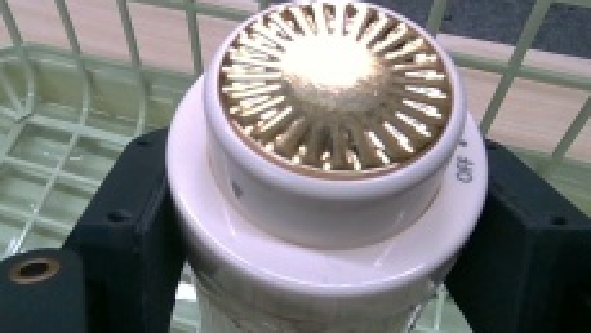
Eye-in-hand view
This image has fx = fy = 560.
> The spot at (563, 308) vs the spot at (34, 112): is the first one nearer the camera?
Yep
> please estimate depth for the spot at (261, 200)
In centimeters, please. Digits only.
6.6
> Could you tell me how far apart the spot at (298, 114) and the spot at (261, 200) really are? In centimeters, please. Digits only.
1.1
